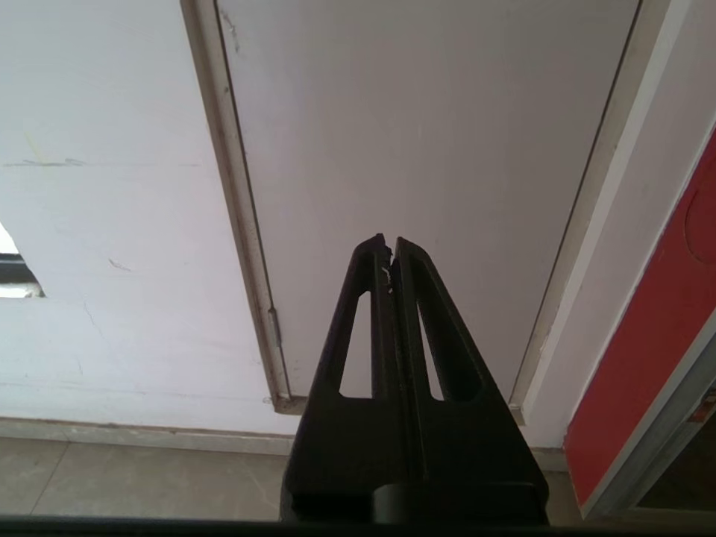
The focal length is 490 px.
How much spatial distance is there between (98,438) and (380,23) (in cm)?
122.2

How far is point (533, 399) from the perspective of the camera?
1031mm

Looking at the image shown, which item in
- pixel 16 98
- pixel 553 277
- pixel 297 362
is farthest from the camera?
pixel 297 362

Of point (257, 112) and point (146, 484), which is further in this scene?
point (146, 484)

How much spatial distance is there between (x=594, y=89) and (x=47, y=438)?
1479mm

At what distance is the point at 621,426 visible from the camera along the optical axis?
824 millimetres

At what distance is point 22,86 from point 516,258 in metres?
0.780

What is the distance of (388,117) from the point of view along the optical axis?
26.60 inches

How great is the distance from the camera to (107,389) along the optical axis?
1117mm

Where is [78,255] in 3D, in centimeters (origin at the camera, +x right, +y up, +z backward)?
(-49.6, 2.4, -83.9)

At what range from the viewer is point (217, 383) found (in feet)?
3.513

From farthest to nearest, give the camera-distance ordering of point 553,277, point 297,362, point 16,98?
point 297,362 → point 553,277 → point 16,98

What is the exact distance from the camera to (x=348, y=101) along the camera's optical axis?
0.663 metres

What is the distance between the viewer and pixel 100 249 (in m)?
0.825

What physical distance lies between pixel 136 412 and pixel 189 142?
2.591 ft

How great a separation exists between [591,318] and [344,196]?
482 millimetres

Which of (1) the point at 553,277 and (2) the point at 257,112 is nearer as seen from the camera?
(2) the point at 257,112

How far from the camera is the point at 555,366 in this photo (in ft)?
3.110

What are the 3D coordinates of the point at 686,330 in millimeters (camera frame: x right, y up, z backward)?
(443, -83, -659)

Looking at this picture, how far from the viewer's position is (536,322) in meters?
0.920

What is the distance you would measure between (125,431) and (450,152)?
1069 mm

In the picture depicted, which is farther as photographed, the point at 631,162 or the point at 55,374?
the point at 55,374

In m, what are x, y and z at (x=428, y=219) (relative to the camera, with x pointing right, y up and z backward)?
(0.112, 0.080, -0.783)
